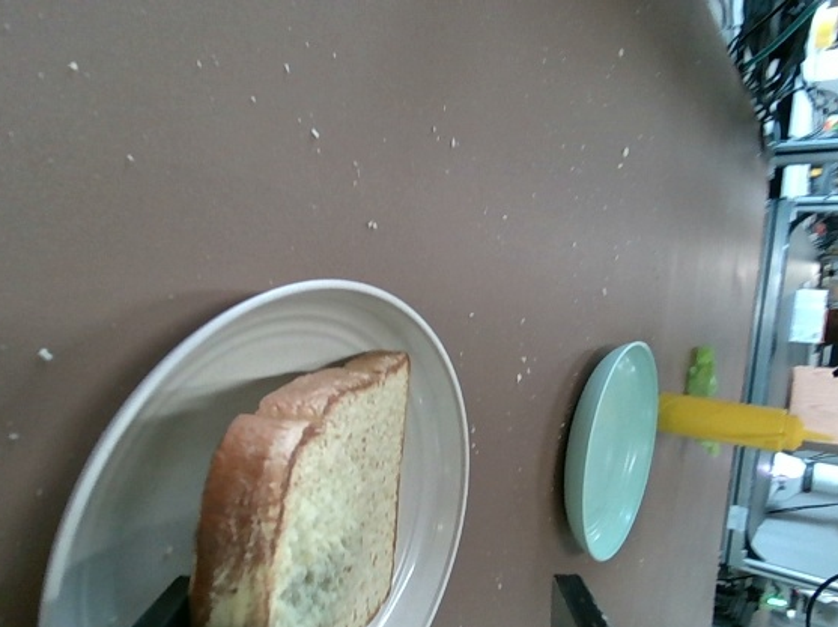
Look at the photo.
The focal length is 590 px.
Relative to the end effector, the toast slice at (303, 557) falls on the left.
